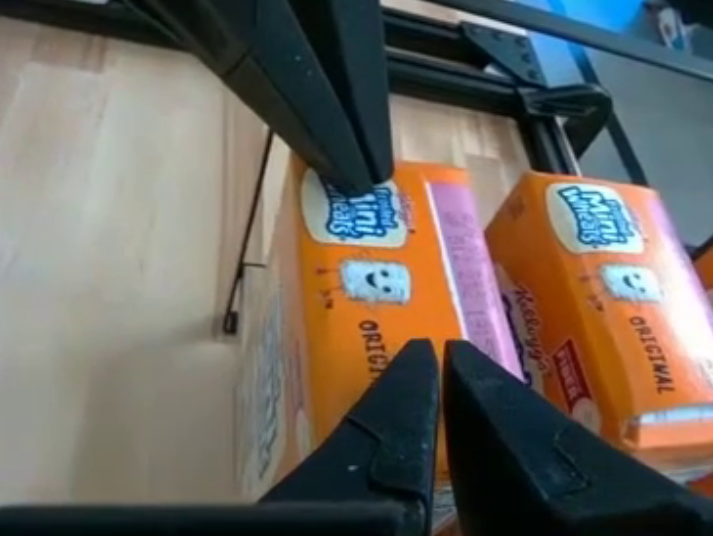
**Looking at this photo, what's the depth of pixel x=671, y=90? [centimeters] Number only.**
227.6

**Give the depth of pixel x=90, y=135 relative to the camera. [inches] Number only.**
13.4

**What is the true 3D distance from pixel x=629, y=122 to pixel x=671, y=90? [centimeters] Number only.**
37.2

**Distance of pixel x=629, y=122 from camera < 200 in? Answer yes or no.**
Yes.

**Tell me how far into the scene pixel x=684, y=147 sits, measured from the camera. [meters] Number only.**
2.062

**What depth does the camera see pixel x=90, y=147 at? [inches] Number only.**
13.2

